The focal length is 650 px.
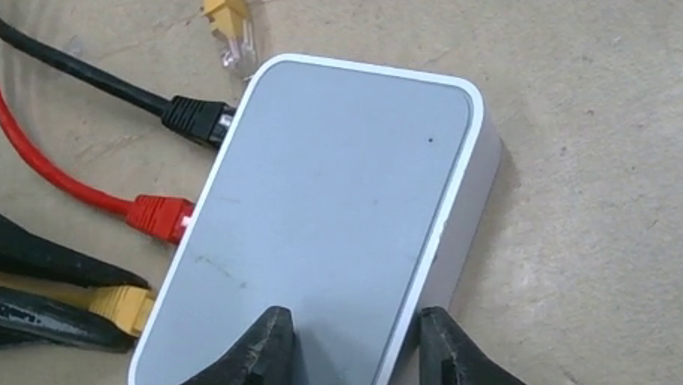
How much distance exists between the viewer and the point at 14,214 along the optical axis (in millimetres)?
242

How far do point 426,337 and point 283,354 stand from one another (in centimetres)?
3.0

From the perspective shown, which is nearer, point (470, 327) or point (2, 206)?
point (470, 327)

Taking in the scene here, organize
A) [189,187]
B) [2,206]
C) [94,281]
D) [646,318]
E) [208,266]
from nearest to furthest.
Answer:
[646,318]
[208,266]
[94,281]
[189,187]
[2,206]

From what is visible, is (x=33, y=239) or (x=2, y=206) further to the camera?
(x=2, y=206)

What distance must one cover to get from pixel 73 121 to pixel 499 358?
17.9 cm

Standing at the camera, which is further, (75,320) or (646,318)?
(75,320)

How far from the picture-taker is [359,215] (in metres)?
0.155

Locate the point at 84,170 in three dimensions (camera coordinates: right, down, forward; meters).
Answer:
(-0.091, -0.007, 0.234)

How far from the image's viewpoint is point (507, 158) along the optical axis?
0.169 metres

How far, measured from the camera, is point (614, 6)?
0.566ft

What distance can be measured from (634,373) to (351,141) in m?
0.085

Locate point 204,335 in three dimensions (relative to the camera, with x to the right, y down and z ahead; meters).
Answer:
(-0.034, 0.036, 0.161)

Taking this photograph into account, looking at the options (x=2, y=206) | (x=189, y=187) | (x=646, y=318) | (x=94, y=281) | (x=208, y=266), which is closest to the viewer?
(x=646, y=318)

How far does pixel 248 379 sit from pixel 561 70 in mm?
116

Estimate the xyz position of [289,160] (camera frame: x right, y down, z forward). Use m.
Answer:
(-0.013, -0.008, 0.169)

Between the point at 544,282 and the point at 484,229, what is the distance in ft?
0.068

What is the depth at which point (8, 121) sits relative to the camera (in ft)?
0.801

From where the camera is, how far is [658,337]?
0.139 m

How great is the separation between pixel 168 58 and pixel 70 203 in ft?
0.202

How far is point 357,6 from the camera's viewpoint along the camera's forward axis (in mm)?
209

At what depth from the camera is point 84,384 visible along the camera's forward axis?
0.655ft

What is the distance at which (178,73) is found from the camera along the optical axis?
231 mm
